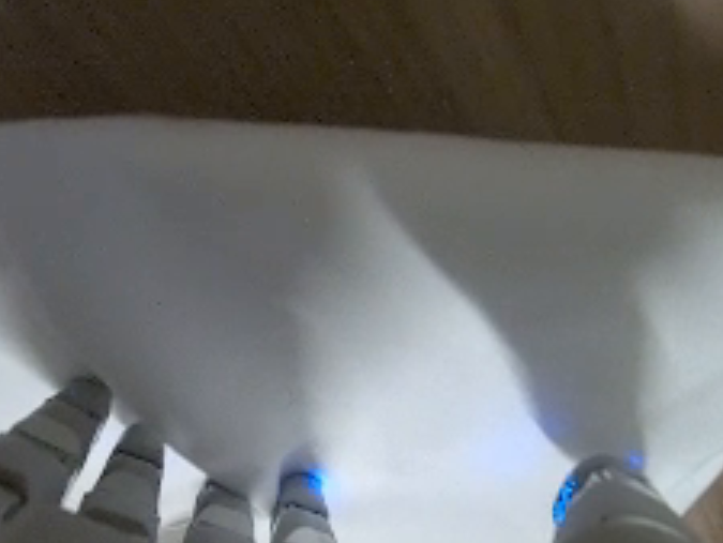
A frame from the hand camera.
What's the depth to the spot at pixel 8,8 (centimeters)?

12.7

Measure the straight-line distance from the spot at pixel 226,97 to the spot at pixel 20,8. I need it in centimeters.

3.8

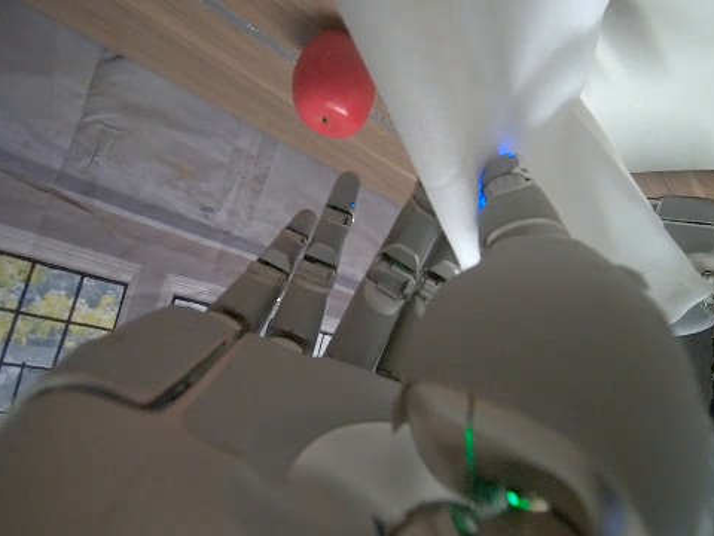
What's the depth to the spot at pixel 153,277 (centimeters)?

51.2

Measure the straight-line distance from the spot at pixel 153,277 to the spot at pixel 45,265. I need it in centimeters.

12.4

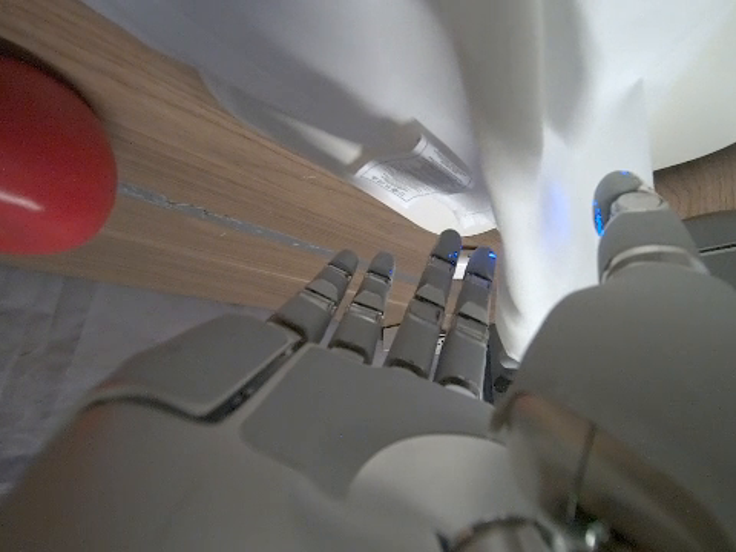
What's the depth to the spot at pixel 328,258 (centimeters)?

37.7

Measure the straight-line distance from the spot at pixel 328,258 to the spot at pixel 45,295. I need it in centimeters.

31.3

